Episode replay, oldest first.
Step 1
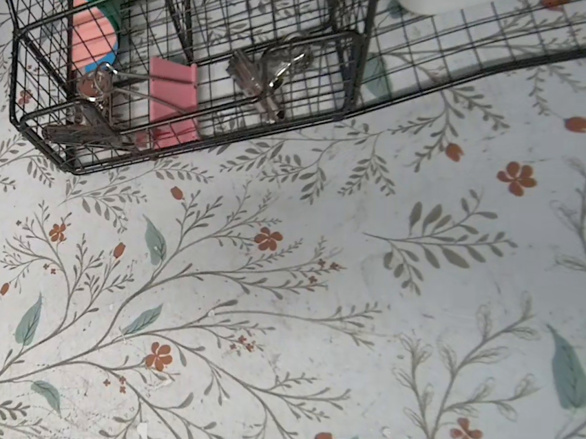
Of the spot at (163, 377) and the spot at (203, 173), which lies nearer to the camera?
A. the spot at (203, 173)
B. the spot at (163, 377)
B
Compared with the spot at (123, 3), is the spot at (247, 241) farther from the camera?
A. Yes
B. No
B
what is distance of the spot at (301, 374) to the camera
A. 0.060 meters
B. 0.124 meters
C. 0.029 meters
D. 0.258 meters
D
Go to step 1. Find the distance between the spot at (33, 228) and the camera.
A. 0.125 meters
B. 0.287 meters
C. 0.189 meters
B
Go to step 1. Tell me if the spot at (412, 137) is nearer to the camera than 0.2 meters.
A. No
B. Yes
A
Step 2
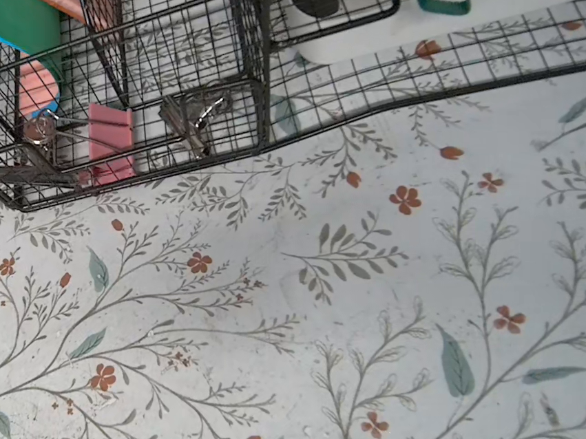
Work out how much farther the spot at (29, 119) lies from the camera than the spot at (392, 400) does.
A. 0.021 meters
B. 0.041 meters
B
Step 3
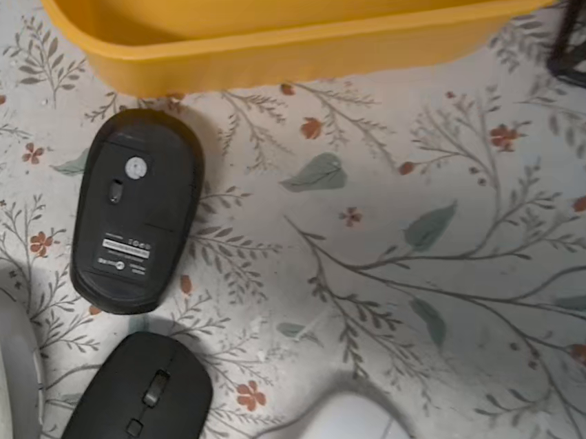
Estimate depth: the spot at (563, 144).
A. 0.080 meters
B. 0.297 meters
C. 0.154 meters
B
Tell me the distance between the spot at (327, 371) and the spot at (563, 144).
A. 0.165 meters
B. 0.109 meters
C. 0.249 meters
A
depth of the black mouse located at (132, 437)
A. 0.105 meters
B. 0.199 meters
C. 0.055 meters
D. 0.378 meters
B
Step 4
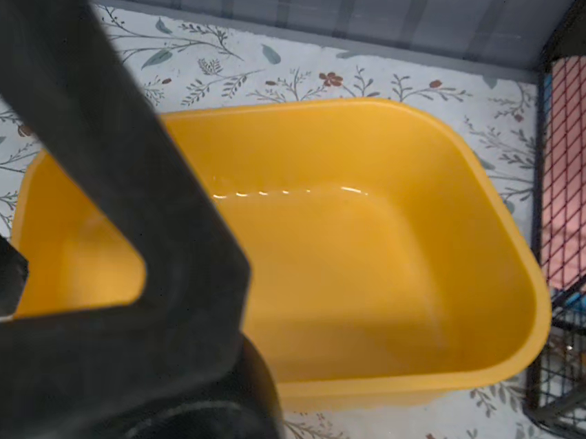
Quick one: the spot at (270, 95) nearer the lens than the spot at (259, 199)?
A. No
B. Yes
A
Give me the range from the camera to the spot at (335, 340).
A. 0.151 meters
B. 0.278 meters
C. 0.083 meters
B
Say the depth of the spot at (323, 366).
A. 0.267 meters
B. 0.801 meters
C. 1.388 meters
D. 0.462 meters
A
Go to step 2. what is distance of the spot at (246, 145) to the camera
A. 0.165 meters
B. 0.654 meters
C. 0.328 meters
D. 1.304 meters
C
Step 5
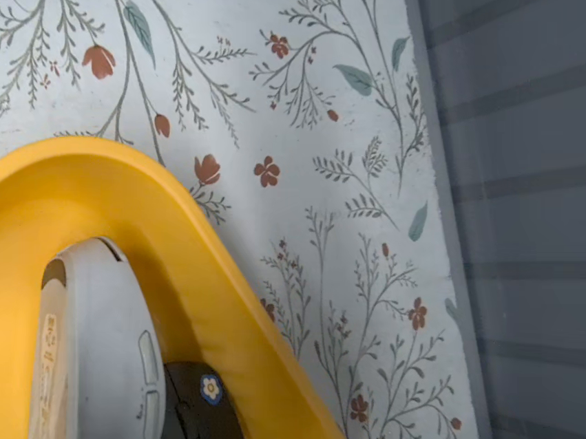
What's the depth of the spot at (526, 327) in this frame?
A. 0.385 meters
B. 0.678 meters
A
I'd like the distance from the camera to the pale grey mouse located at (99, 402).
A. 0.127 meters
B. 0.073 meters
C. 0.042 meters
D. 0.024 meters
A
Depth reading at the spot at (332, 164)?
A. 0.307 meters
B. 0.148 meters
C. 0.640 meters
A
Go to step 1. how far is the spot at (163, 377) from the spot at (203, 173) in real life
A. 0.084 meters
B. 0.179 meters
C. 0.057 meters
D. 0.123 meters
D
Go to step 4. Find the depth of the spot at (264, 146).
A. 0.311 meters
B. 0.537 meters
A
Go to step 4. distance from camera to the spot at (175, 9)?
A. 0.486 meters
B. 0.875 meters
A
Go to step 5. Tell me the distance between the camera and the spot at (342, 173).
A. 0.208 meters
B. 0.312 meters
B
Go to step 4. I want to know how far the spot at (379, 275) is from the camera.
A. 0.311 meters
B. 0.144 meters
A
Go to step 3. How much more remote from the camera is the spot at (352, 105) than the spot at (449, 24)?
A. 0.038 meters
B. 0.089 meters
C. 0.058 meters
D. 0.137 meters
C
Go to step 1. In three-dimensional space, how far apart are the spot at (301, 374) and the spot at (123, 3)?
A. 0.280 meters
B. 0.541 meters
A
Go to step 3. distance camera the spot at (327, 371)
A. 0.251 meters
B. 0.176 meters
A
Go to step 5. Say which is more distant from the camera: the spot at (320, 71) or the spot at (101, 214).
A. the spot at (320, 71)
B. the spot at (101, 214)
A
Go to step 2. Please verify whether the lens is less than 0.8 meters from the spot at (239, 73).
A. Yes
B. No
A
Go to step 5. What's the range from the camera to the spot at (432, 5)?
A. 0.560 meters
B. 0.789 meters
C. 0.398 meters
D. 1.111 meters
C
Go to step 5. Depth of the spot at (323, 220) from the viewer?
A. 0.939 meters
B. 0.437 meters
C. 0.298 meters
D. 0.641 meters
C
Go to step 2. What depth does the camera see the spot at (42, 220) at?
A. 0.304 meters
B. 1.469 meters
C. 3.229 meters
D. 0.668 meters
A
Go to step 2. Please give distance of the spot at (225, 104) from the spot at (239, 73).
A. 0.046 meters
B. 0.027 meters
B
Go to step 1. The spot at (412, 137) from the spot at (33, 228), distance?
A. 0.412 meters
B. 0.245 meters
B
